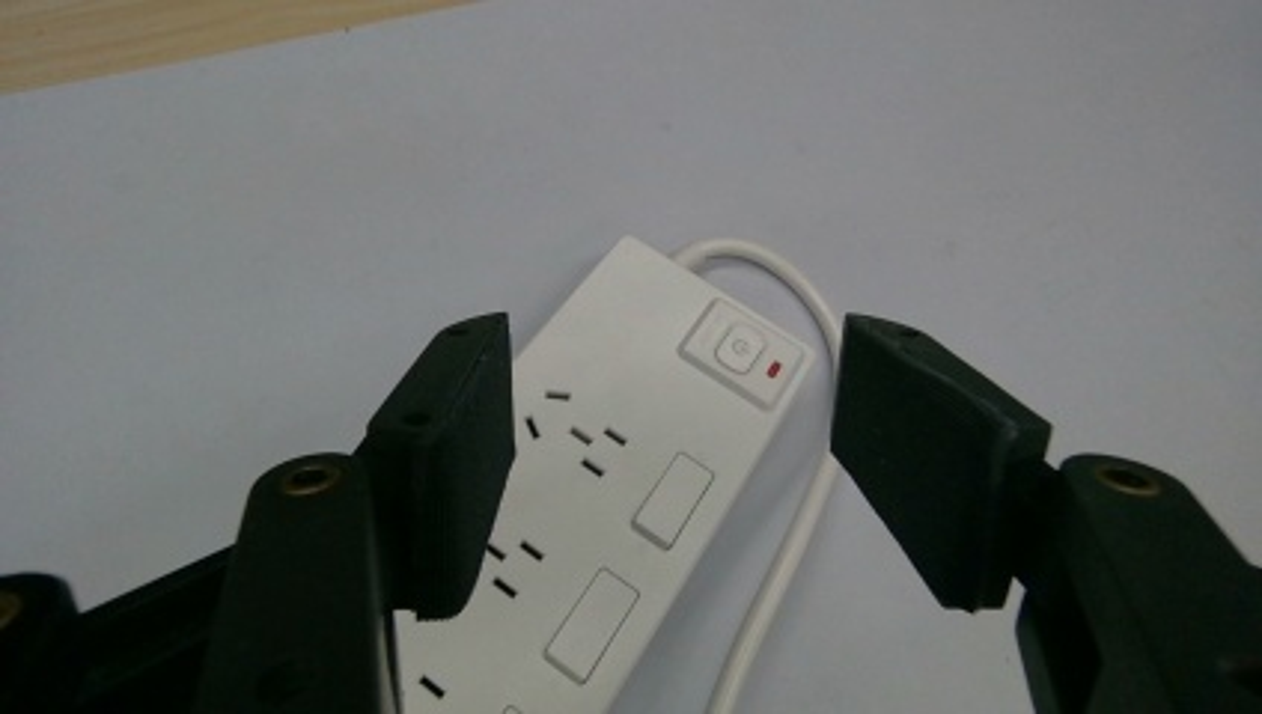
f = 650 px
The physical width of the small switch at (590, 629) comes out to 0.014 meters.
